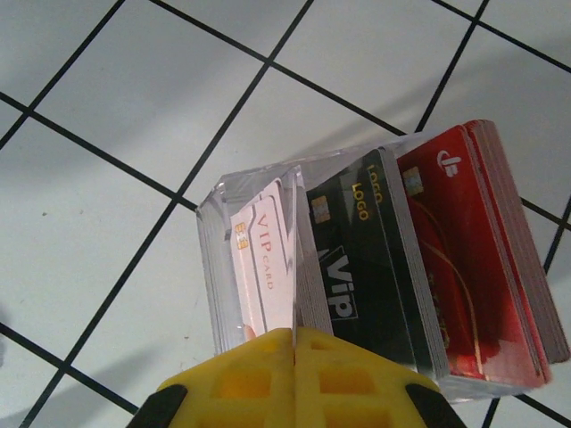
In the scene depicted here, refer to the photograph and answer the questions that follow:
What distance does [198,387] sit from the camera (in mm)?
63

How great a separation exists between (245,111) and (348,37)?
3.28 inches

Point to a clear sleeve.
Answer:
(215, 259)

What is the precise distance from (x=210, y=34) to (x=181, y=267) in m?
0.143

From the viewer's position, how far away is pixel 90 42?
210mm

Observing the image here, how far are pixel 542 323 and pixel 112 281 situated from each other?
0.186m

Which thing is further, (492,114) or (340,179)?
(492,114)

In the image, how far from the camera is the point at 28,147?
0.636 feet

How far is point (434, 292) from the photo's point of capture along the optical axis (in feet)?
0.433

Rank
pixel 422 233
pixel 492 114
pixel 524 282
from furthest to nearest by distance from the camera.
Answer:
pixel 492 114 → pixel 422 233 → pixel 524 282

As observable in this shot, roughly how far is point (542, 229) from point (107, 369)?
250mm

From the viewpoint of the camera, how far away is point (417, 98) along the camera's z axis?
0.710ft

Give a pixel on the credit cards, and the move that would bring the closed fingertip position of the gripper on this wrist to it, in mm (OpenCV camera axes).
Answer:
(375,259), offset (32, -19, 42)

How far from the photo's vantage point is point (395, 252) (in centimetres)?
12.9

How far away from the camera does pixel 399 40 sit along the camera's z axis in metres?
0.224

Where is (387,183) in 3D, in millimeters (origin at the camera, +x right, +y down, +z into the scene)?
(38, -13, 132)

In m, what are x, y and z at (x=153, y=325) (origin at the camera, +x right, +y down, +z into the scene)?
(-0.067, 0.055, 0.179)

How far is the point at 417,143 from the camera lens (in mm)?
143

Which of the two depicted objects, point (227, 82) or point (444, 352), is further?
point (227, 82)
